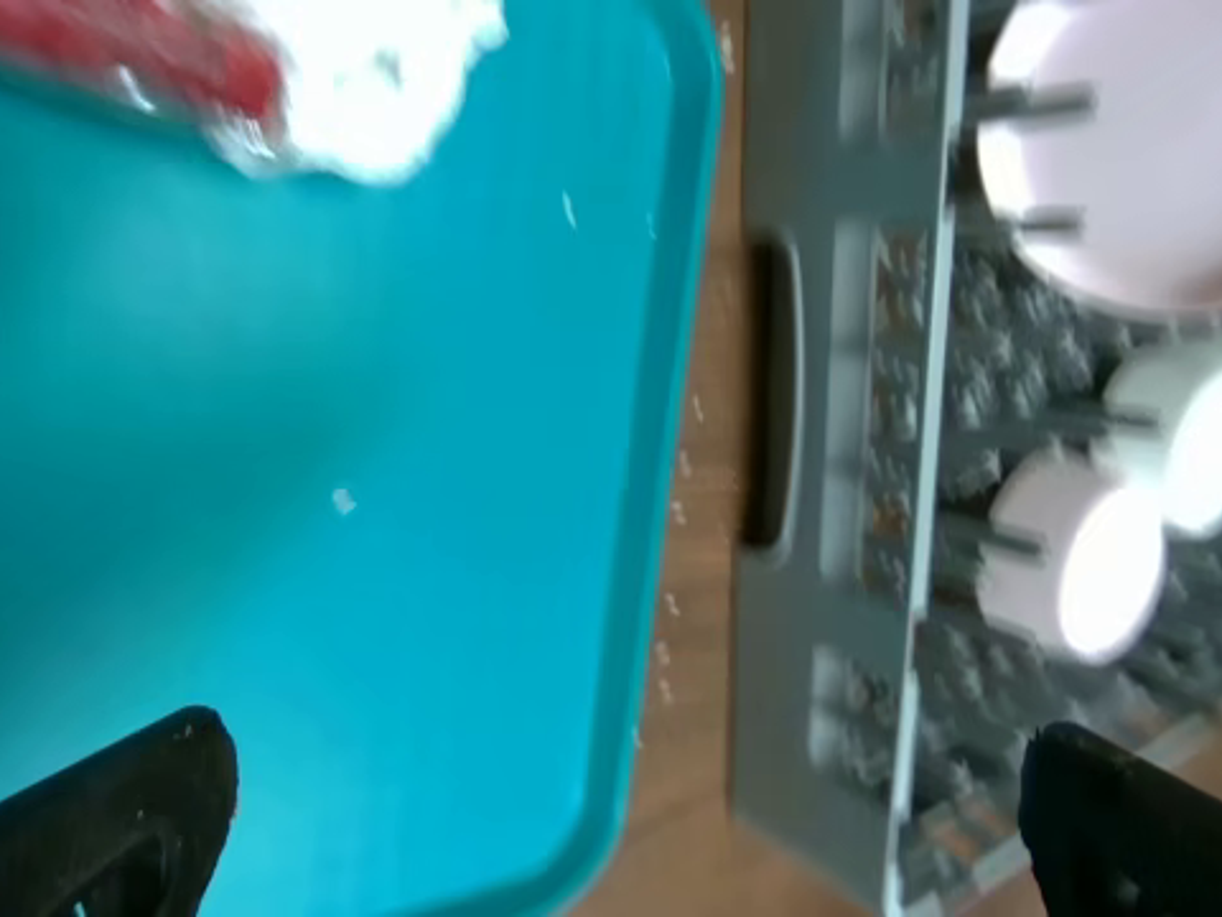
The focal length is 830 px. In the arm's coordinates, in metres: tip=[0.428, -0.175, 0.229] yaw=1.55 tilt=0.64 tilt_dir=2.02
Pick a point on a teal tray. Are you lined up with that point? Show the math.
Teal tray: at (248, 424)
Spot straight below the gripper: (256, 455)
Gap right in the image ~ -0.001 m
Gap up in the image ~ 0.011 m
Image right, in the arm's axes = (cos(yaw), sin(yaw)) = (cos(1.55), sin(1.55)) = (0.021, 1.000)
Image up, in the arm's axes = (-sin(yaw), cos(yaw)) = (-1.000, 0.021)
Move = gap right * image right + gap up * image up = -0.001 * (0.021, 1.000) + 0.011 * (-1.000, 0.021) = (-0.011, -0.001) m
Target = tip + move = (0.428, -0.175) + (-0.011, -0.001) = (0.417, -0.176) m
Distance to move = sqrt((-0.011)**2 + (-0.001)**2) = 0.011 m
Lined up (within 0.02 m)? 0.011 < 0.02, so yes
